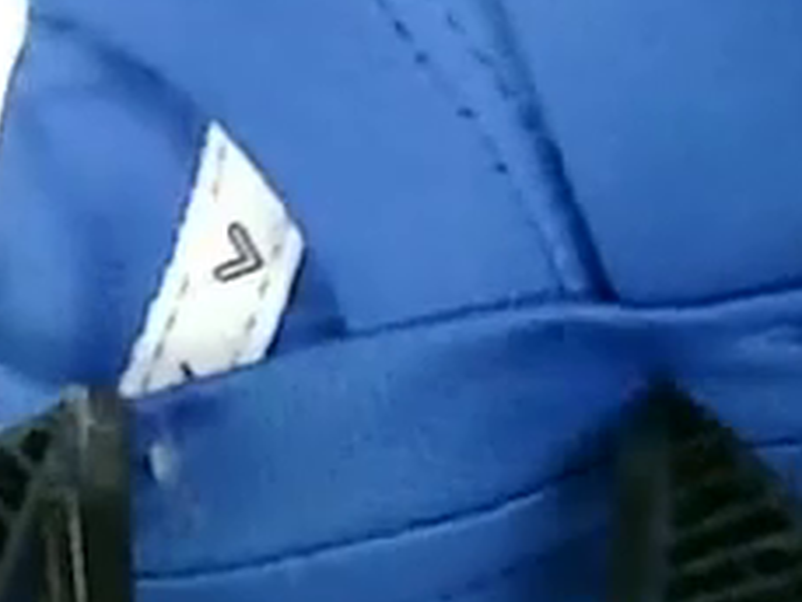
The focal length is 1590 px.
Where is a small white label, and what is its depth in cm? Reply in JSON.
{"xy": [222, 292], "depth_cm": 14.4}
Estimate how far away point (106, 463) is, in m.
0.123
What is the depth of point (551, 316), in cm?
12.3
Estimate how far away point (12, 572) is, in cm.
10.9
